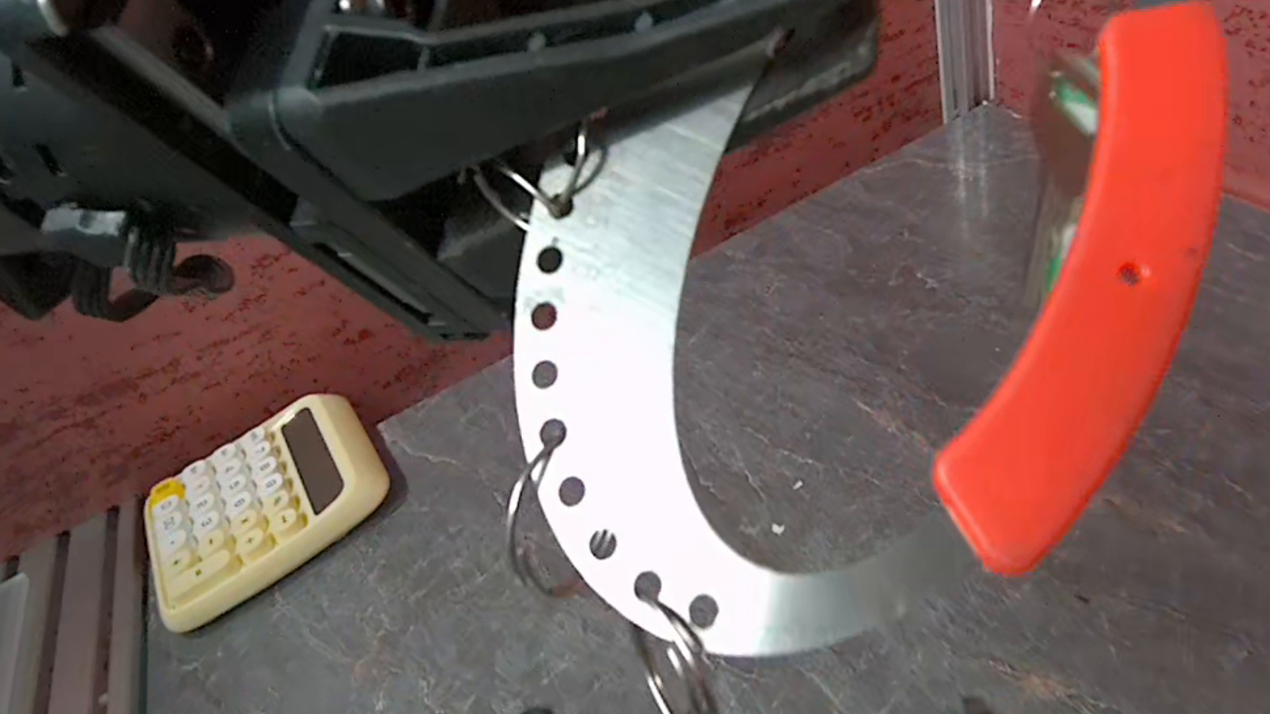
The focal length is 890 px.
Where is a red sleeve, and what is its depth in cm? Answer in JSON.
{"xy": [1102, 282], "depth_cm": 11.0}
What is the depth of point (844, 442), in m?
0.51
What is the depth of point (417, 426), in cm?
59.3
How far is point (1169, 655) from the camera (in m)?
0.37
